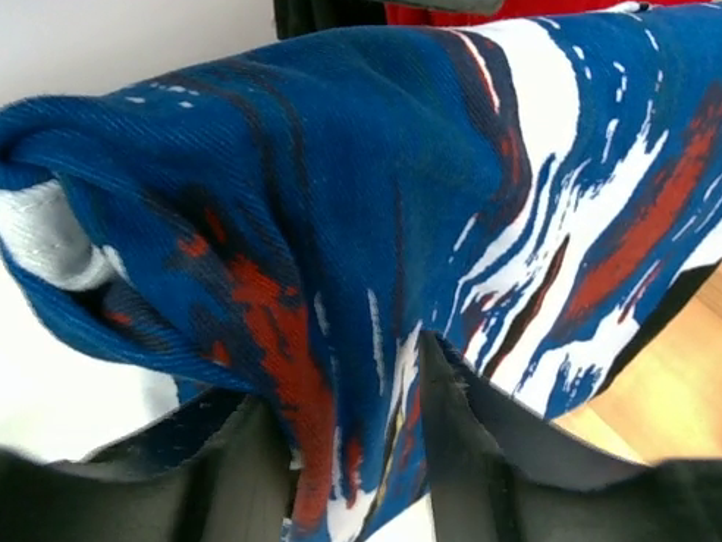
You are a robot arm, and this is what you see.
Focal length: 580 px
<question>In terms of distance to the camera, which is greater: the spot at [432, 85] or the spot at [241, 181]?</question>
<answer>spot at [432, 85]</answer>
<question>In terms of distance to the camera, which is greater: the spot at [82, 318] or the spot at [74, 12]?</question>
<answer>spot at [74, 12]</answer>
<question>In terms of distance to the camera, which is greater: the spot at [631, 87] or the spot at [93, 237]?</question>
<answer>spot at [631, 87]</answer>
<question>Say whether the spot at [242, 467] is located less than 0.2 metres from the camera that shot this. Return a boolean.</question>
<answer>True</answer>
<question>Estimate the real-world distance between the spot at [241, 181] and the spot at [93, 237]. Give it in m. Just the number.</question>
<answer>0.023</answer>
